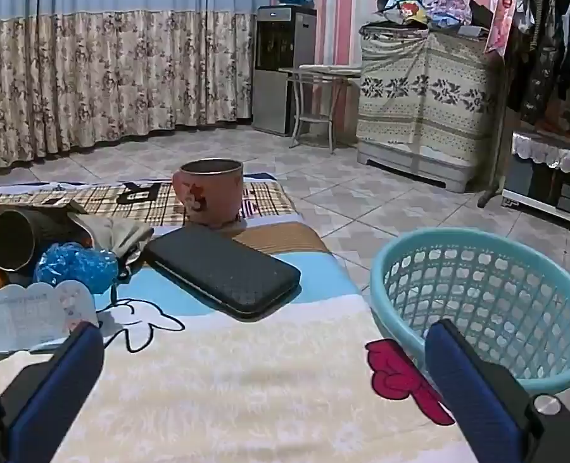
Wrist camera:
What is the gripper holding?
Nothing
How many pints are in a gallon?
Eight pints
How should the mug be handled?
Grip it gently and keep it upright in case there is something inside.
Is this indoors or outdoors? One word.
Indoors
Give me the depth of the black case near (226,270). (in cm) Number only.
36.1
